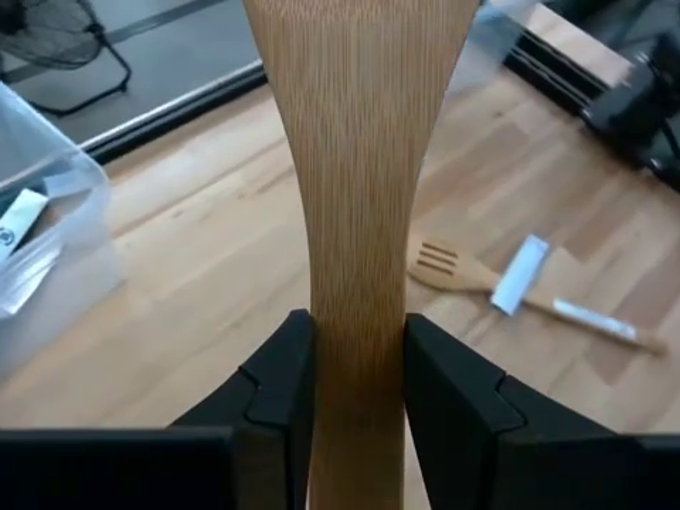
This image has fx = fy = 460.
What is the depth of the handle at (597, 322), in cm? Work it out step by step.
Actual size ≈ 16.0 cm
Edge pixels: (526, 295), (667, 349)
Size in the image = √((667 − 526)² + (349 − 295)²) = 151 px
Distance from the camera = focal length × actual size / size in the image = 460 × 16.0 / 151 = 48.7 cm
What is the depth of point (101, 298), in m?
0.45
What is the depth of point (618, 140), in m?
0.61
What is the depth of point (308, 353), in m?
0.08
